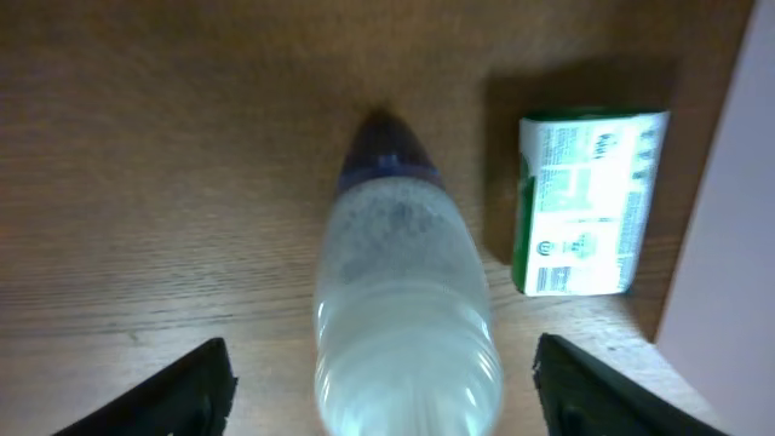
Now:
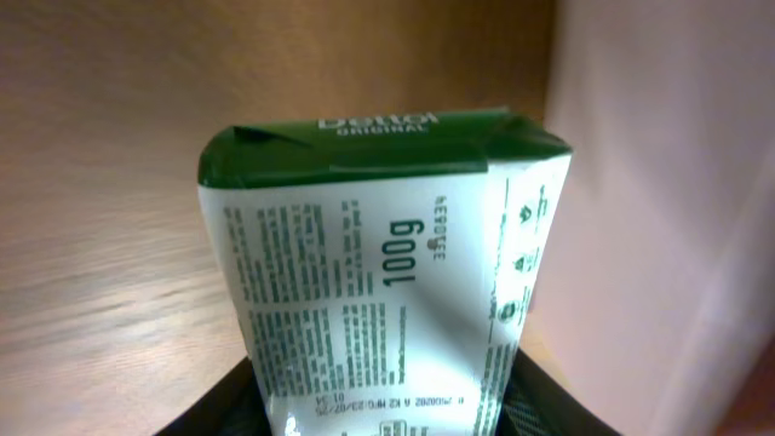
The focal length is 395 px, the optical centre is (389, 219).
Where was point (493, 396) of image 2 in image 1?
moved
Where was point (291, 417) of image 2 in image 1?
moved
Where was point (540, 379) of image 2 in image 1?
on the gripper
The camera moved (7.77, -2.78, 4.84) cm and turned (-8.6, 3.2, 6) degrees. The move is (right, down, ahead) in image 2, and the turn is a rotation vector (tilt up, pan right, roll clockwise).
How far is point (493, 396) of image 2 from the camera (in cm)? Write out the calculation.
Same point in image 1: it moved, so can't triangulate
Depth ≈ 7.7 cm
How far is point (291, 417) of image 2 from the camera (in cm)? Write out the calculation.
Same point in image 1: it moved, so can't triangulate
Depth ≈ 7.5 cm
